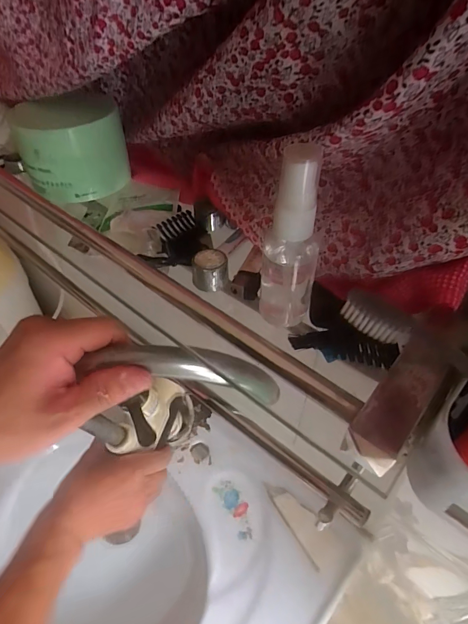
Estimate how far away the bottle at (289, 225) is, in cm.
20.5
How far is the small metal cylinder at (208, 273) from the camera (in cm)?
24.7
